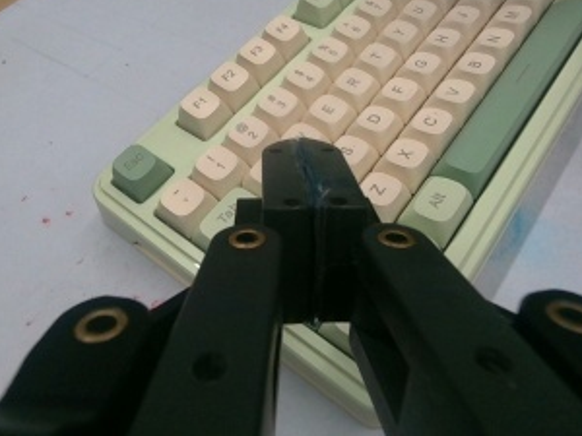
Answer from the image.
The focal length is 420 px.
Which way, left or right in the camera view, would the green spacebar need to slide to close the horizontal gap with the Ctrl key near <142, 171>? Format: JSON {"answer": "left"}
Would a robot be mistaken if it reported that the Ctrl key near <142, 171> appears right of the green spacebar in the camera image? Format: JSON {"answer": "yes"}
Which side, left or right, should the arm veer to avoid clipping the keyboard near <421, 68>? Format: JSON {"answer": "left"}
